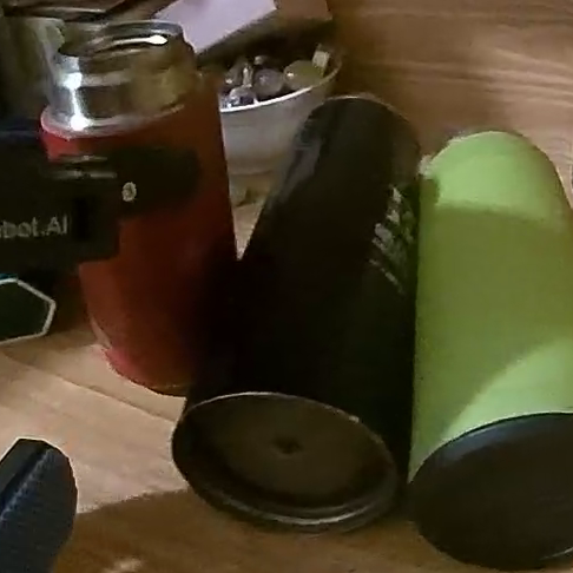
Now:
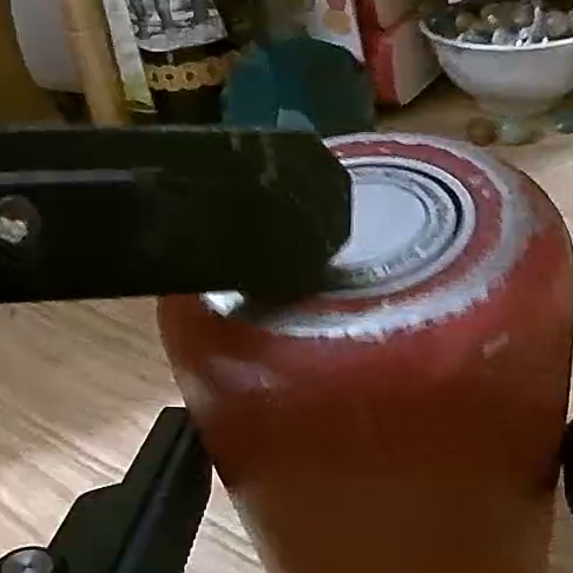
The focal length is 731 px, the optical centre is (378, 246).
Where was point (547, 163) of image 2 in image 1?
hidden
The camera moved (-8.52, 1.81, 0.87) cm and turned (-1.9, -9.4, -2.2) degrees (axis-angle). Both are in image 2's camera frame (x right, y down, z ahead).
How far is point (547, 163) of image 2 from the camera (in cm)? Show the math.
Same point in image 1: hidden, so can't triangulate
Depth ≈ 36.6 cm
